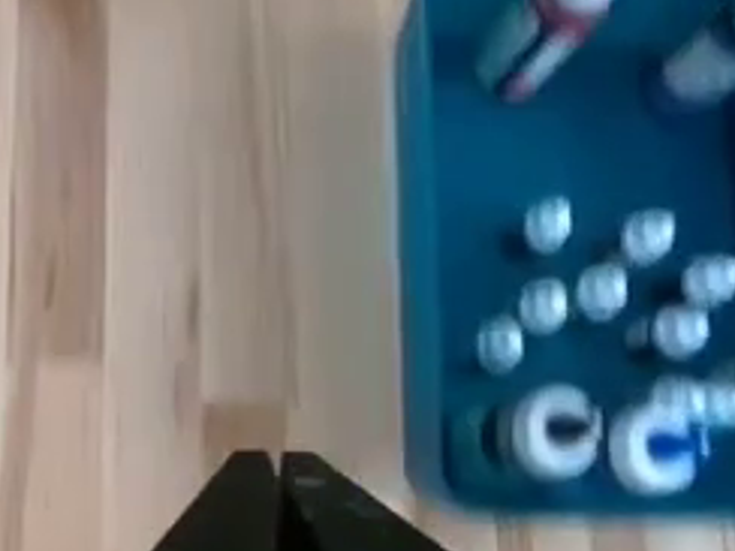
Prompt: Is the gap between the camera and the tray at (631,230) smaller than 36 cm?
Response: no

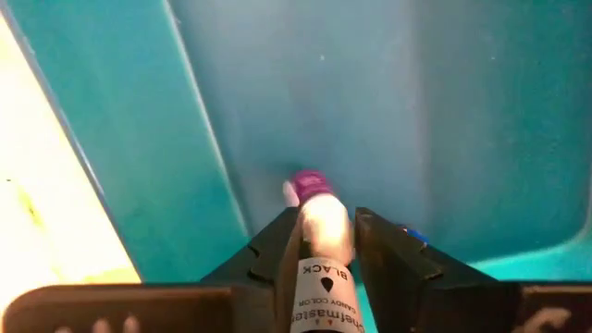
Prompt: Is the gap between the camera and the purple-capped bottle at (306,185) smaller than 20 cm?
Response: yes

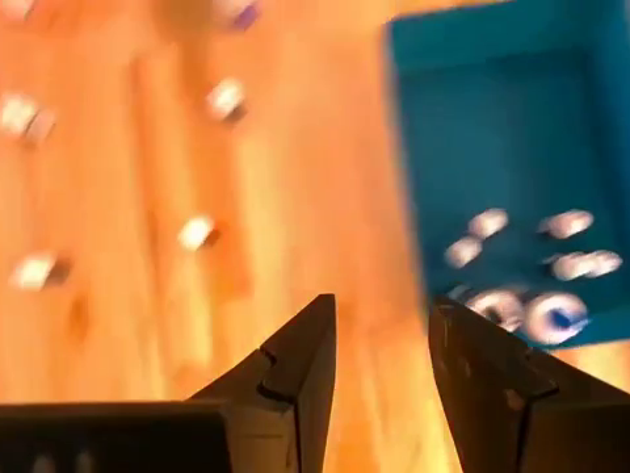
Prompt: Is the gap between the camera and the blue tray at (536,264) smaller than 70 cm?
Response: yes

